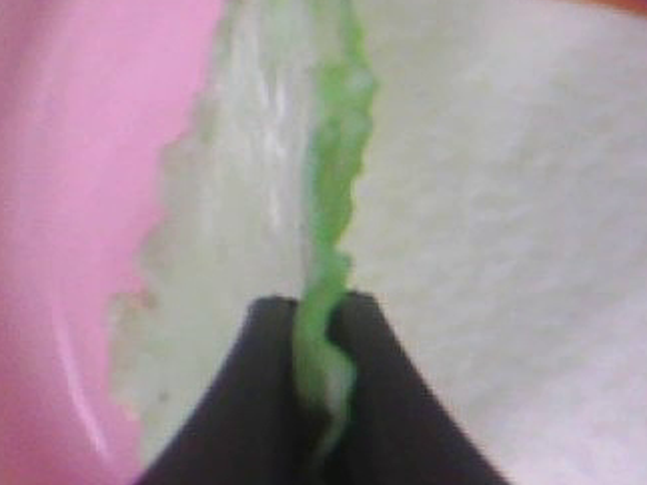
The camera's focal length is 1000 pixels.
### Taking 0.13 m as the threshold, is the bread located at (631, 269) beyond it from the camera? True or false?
true

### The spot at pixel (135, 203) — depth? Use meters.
0.191

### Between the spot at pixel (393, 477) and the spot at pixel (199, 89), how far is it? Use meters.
0.108

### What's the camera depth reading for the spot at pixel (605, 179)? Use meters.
0.157

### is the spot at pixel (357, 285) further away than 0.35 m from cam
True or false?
false

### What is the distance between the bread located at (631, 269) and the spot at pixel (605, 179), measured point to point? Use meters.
0.015

